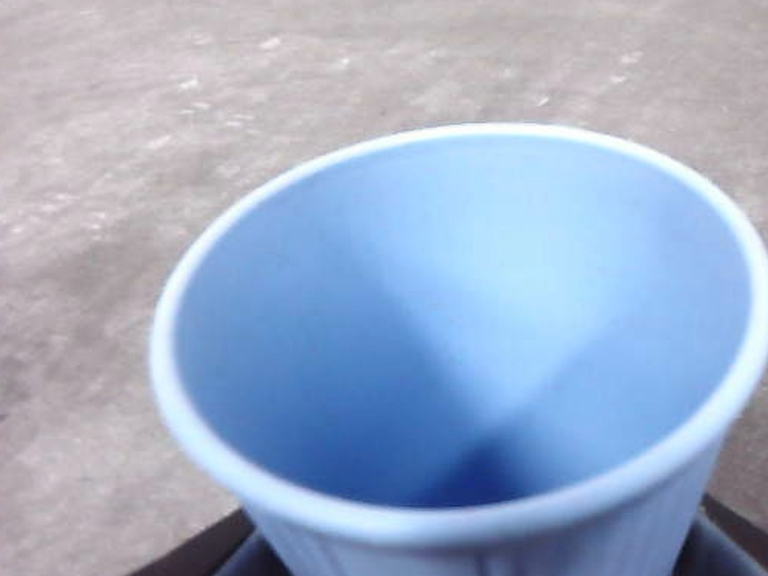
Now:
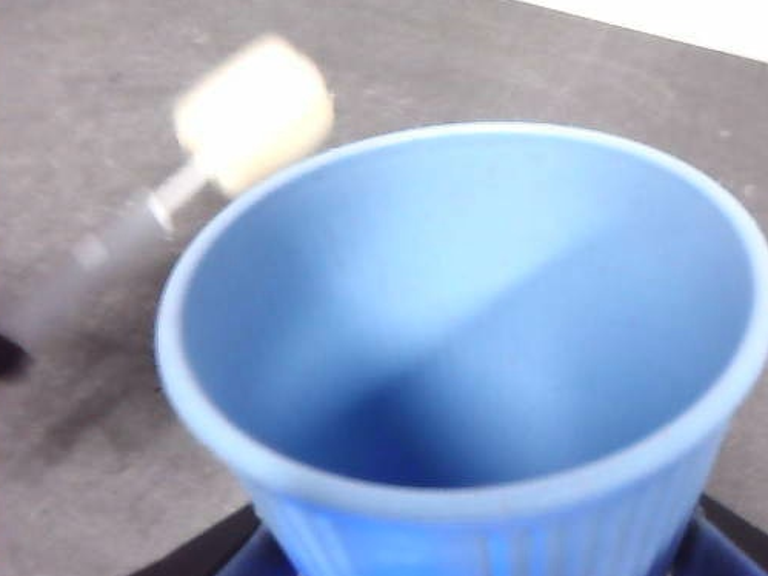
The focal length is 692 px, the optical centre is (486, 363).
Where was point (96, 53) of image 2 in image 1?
[83, 69]
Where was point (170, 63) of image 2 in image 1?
[160, 64]
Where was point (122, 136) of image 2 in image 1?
[81, 134]
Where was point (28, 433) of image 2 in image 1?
out of view
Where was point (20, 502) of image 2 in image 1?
out of view
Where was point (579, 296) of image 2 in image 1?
out of view
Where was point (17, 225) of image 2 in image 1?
out of view
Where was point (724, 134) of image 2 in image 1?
out of view
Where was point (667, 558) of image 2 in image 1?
on the gripper
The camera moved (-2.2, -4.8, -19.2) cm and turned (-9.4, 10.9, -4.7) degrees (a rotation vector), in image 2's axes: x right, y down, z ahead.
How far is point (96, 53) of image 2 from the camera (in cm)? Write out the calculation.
Same point in image 1: (83, 69)
Lens distortion: small
Without the rotation = (83, 69) rotated by (9.4, -10.9, 4.7) degrees = (-136, -185)
Shift in y = -185 - 53 = -238 px
Pixels from centre = -185 - 363 = -548 px
Depth = (focal length * move down - pixels from centre * move ahead) / shift = (692 * (-4.8) - (-548) * (-19.2)) / (-238) = (-3321.6 - 10521.6) / (-238) = -13843.2 / (-238) = 58.2 cm
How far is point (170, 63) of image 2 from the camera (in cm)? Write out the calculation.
Same point in image 1: (160, 64)
Lens distortion: small
Without the rotation = (160, 64) rotated by (9.4, -10.9, 4.7) degrees = (-27, -171)
Shift in y = -171 - 63 = -234 px
Pixels from centre = -171 - 363 = -534 px
Depth = (focal length * move down - pixels from centre * move ahead) / shift = (692 * (-4.8) - (-534) * (-19.2)) / (-234) = (-3321.6 - 10252.8) / (-234) = -13574.4 / (-234) = 58.0 cm
